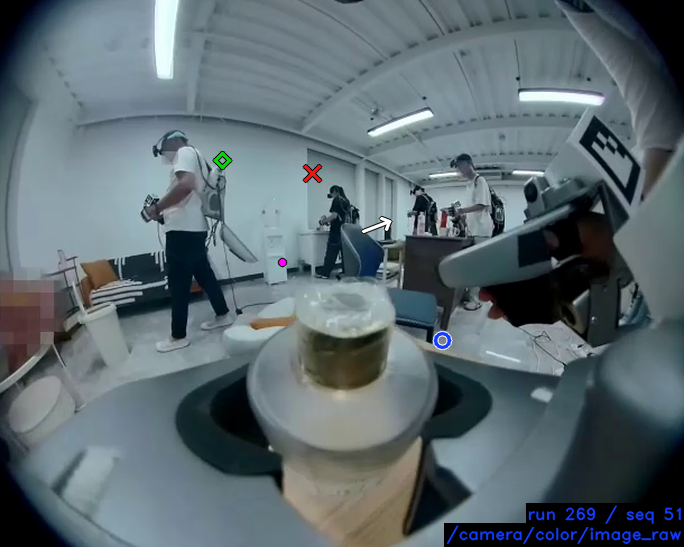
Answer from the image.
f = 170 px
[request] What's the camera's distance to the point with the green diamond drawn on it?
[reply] 2.06 meters
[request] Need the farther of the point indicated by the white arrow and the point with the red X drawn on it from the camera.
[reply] The point indicated by the white arrow
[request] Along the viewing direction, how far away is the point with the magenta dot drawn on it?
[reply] 2.60 meters
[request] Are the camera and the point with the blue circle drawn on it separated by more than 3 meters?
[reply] No
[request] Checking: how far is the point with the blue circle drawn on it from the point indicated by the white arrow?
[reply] 4.77 meters
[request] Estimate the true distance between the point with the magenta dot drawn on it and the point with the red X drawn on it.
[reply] 2.16 meters
